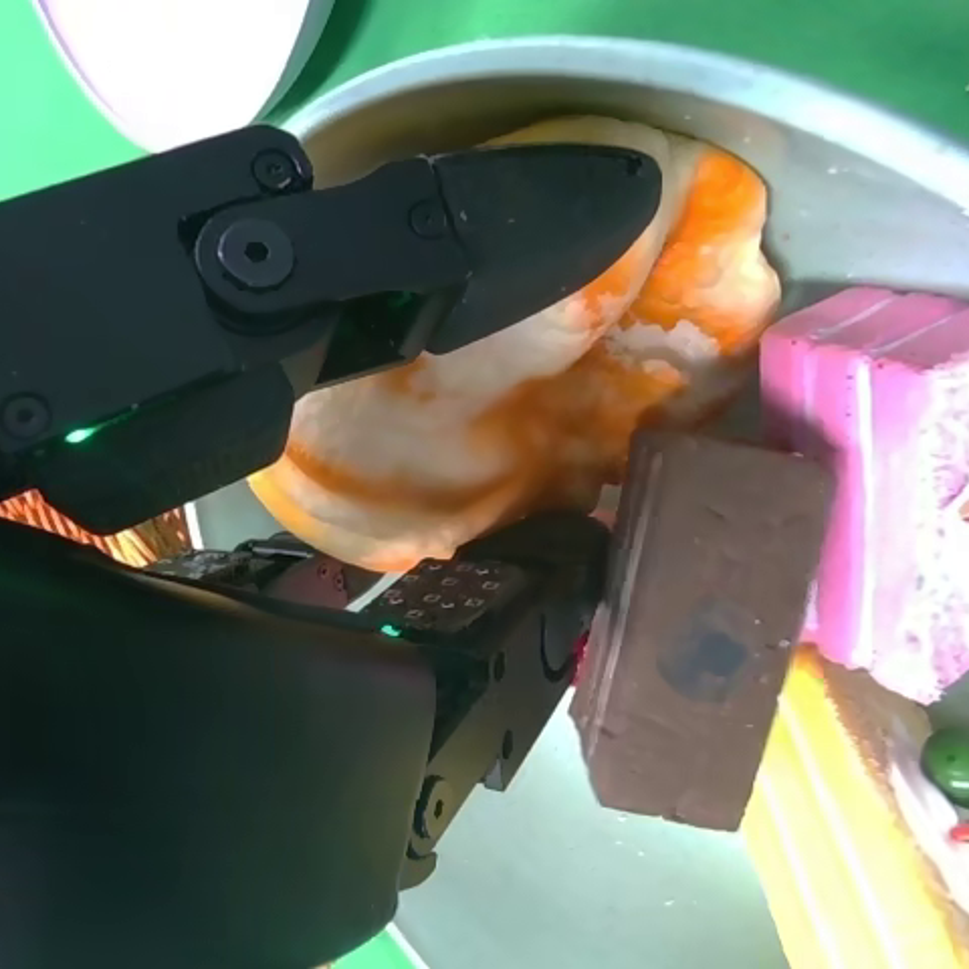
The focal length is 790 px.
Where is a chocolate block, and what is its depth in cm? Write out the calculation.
Pixel: (709, 628)
Edge pixels: (648, 813), (741, 441)
Apparent size = sqrt((741 - 648)^2 + (813 - 441)^2) = 383 px
Real size ≈ 6.3 cm
Depth = focal length * real size / apparent size = 790 * 6.3 / 383 = 13.0 cm
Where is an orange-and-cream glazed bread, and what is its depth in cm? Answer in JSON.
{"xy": [497, 404], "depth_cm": 15.9}
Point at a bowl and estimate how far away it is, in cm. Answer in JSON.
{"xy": [881, 202], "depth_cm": 12.0}
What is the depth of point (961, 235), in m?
0.115
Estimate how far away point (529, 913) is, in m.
0.192
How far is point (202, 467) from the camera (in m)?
0.105
